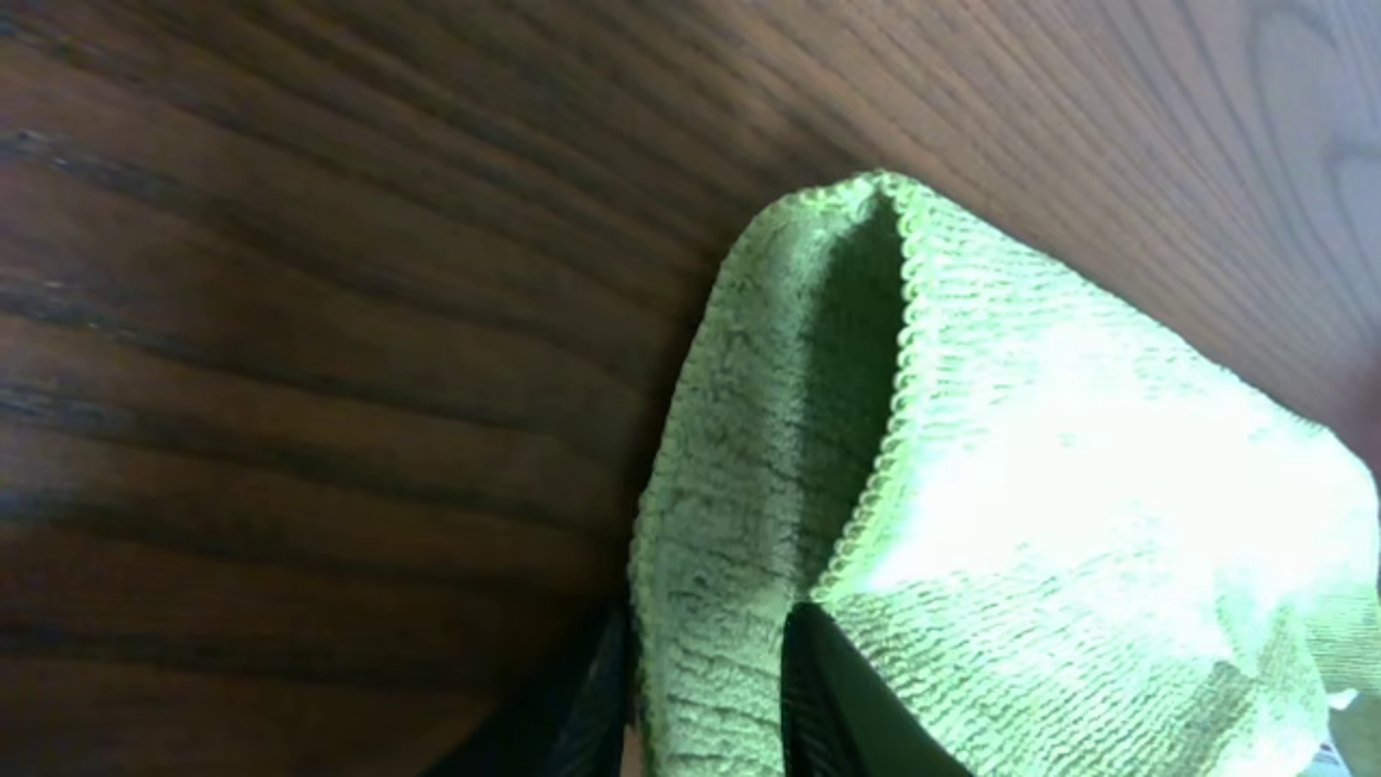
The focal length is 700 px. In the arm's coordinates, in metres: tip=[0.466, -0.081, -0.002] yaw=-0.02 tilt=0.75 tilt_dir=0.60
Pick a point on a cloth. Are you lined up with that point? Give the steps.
Cloth: at (1036, 497)
Going straight down, the gripper lands at: (685, 636)
Gap right in the image: about 0.074 m
Gap up in the image: about 0.012 m
Image right, in the arm's axes = (cos(yaw), sin(yaw)) = (cos(-0.02), sin(-0.02)) = (1.000, -0.020)
Image up, in the arm's axes = (-sin(yaw), cos(yaw)) = (0.020, 1.000)
Move = gap right * image right + gap up * image up = 0.074 * (1.000, -0.020) + 0.012 * (0.020, 1.000) = (0.074, 0.011) m
Goal = tip + move = (0.466, -0.081) + (0.074, 0.011) = (0.540, -0.070) m
Length of the move = sqrt(0.074^2 + 0.011^2) = 0.075 m
Lined up (within 0.02 m)? 0.075 >= 0.02, so no
